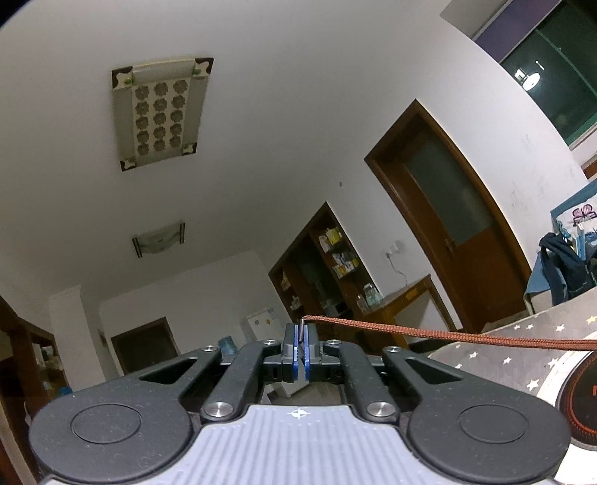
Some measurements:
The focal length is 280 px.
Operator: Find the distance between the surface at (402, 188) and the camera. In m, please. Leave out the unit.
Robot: 2.47
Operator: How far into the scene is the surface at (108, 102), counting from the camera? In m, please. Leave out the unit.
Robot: 1.26
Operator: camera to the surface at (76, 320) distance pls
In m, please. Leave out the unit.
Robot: 2.89
